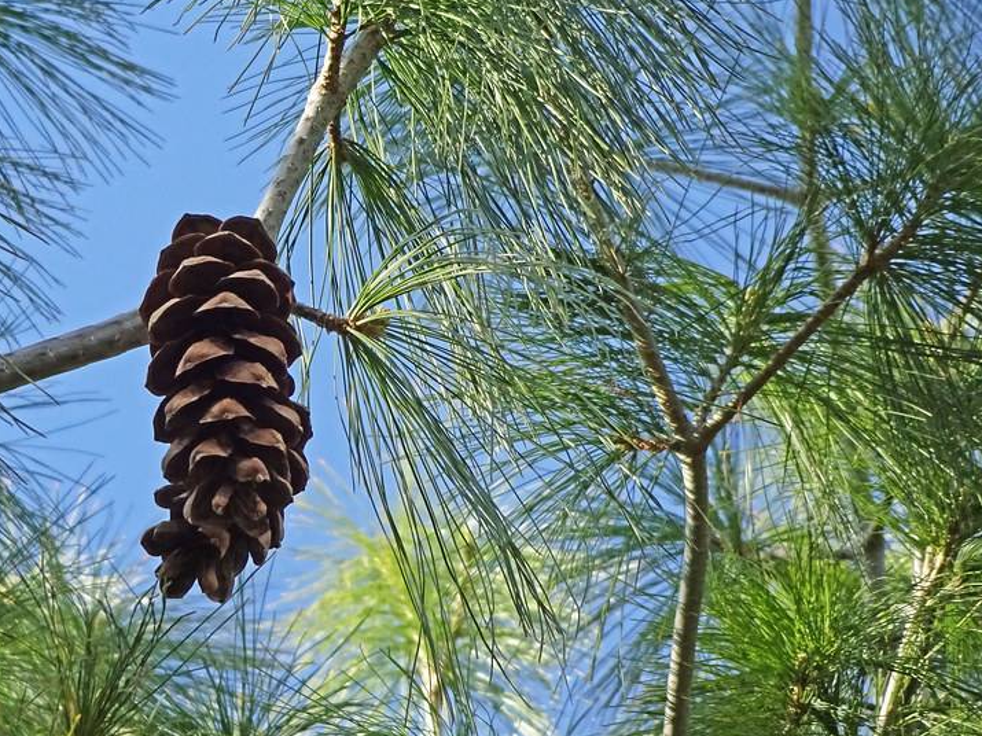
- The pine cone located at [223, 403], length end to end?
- Around 0.16 m, longest side.
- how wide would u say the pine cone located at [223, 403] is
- I'd estimate 0.06 m.
